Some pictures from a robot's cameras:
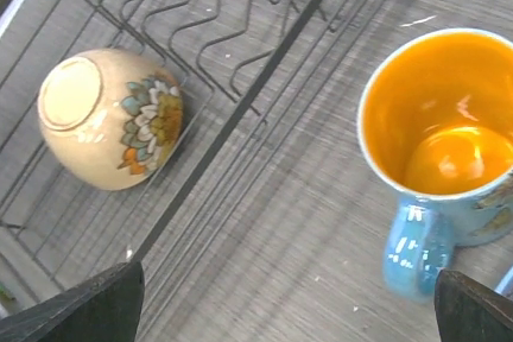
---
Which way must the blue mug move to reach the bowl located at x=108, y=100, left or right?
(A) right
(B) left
(B)
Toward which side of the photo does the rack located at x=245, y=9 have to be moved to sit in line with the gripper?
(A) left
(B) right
(B)
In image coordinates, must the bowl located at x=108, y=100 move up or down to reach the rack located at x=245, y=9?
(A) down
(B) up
(B)
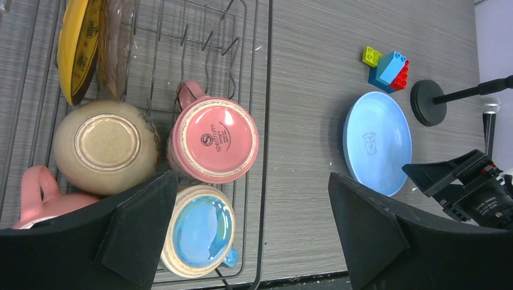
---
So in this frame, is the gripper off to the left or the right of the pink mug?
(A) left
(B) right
(B)
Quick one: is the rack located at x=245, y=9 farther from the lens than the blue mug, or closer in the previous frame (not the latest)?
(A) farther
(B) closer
(A)
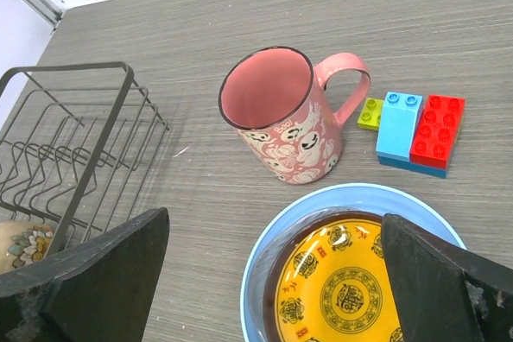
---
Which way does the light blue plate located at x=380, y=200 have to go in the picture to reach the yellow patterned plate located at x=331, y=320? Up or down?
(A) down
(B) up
(A)
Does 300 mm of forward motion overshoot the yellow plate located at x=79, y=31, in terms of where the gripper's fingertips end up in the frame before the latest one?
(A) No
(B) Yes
(B)
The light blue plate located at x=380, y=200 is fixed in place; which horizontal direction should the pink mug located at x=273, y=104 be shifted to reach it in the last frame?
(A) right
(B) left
(A)
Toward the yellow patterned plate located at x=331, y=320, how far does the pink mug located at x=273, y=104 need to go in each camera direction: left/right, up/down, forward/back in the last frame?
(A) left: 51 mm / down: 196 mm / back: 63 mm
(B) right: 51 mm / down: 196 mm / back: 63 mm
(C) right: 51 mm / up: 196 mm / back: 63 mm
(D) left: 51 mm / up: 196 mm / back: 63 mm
(B)
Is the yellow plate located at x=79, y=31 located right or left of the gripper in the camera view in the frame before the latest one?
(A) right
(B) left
(B)
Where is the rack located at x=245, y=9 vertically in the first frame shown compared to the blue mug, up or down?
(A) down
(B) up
(B)
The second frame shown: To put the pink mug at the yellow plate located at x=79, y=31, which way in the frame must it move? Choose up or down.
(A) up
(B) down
(A)
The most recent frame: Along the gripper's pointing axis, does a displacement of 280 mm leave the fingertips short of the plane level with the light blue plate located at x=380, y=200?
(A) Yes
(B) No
(B)
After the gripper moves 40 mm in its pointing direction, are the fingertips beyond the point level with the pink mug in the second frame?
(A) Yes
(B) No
(B)
